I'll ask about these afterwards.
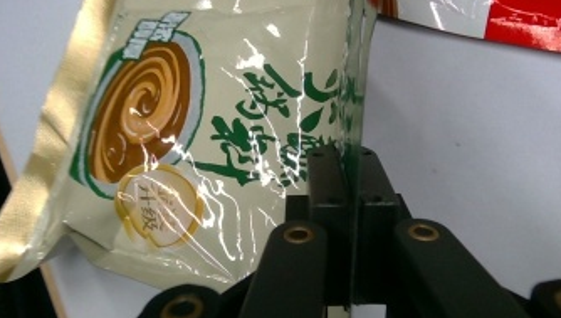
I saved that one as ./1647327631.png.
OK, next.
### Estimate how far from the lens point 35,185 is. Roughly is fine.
14cm

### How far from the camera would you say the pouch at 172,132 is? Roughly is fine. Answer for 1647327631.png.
13cm

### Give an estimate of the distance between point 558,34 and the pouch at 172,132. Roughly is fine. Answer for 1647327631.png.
15cm

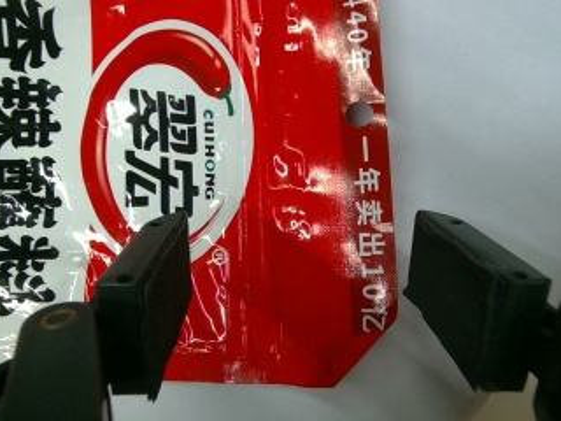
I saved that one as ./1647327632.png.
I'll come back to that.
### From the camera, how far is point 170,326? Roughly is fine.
8cm

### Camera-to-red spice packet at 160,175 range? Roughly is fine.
13cm

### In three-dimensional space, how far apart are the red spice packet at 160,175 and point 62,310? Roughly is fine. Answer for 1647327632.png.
7cm

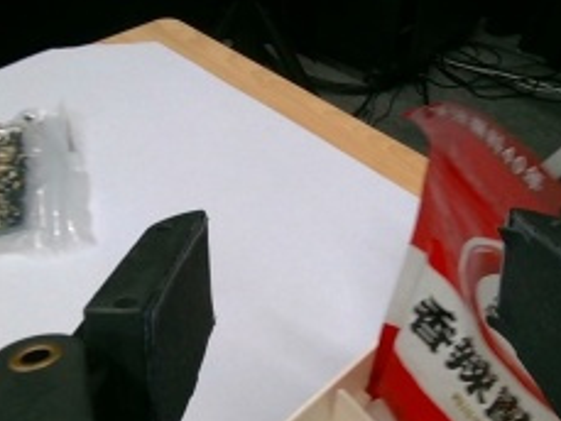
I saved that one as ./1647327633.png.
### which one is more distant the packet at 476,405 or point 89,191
point 89,191

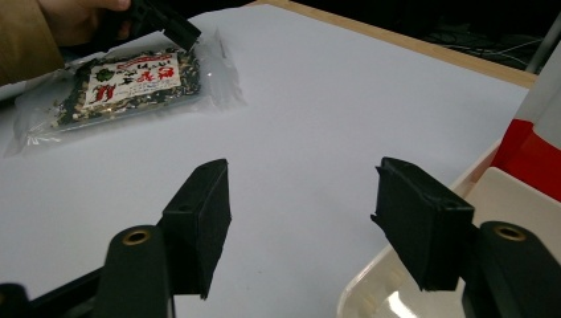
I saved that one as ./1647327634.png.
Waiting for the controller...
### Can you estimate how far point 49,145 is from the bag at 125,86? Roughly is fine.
11cm

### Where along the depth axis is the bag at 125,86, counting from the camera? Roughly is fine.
37cm

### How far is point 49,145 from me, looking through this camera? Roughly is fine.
32cm

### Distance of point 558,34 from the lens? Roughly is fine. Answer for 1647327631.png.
13cm

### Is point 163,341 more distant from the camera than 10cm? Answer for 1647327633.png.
no

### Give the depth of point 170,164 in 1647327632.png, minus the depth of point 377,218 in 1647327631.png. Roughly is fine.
6cm

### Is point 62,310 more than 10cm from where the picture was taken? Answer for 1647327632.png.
no

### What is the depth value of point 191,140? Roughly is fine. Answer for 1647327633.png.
54cm

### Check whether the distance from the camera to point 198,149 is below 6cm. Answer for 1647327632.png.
no

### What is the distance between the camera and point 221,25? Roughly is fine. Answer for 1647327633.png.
150cm

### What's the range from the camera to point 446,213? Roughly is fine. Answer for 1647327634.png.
7cm

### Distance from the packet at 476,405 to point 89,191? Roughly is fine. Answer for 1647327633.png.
37cm

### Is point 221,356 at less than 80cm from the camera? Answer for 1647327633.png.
yes

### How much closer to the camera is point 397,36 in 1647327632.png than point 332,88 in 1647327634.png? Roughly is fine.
23cm

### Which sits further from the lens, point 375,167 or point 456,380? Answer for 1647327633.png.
point 375,167

